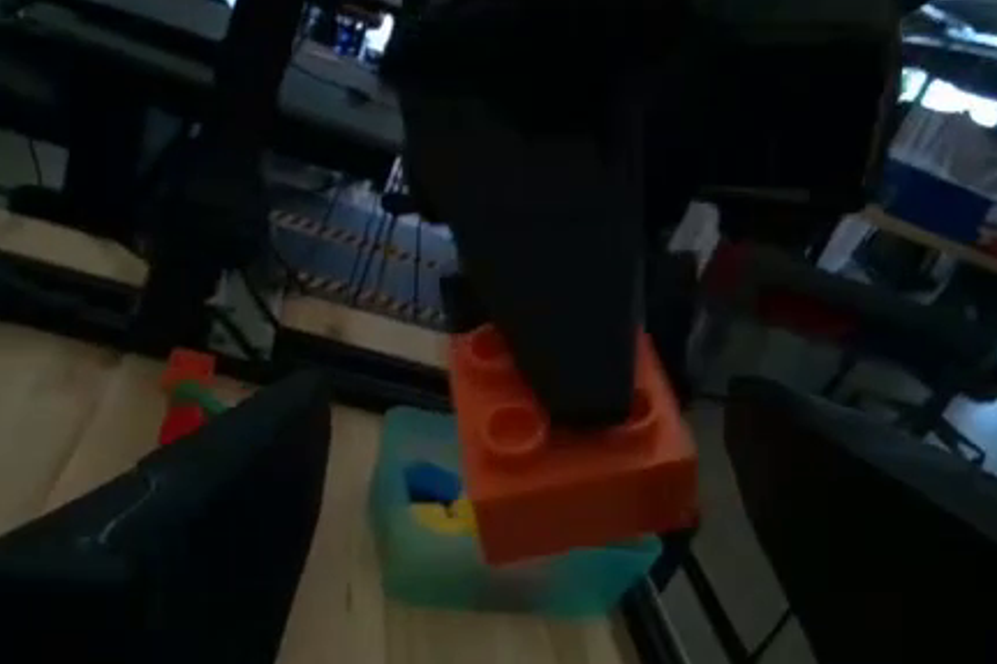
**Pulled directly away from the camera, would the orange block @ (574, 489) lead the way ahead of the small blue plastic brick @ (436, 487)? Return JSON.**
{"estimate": "no"}

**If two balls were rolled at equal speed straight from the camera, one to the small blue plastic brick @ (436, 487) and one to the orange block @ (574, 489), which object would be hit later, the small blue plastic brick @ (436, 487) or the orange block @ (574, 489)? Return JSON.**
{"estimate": "the small blue plastic brick"}

